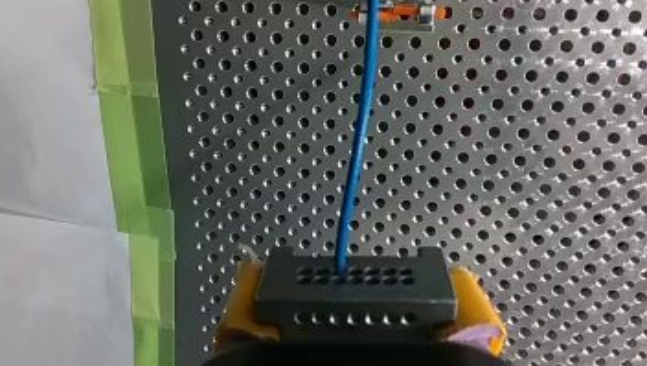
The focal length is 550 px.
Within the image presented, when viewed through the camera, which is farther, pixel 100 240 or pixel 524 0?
pixel 100 240

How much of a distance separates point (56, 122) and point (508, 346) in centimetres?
41.0

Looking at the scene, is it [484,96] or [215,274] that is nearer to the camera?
[484,96]

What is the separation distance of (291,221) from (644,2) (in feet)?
0.951

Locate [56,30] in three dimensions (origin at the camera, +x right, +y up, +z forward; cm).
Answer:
(-20.4, 11.6, 43.9)

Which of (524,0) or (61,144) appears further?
(61,144)

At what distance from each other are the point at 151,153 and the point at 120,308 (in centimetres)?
15.5

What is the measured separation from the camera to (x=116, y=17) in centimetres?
42.6

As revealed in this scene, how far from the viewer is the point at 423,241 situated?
0.429 m

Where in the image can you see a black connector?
[351,289]

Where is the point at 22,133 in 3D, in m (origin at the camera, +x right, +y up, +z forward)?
(-0.249, 0.041, 0.475)

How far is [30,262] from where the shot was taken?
20.42 inches

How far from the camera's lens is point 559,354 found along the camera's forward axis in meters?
0.434

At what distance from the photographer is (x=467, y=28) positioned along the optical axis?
0.378 metres

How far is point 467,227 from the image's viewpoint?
418 mm

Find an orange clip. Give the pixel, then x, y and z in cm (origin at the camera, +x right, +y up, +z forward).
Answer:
(394,11), at (4.8, 11.7, 38.1)

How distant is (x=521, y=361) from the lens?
44.2cm

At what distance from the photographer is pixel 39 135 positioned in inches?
18.55

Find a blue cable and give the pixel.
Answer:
(355, 151)

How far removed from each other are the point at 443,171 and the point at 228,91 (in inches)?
6.87
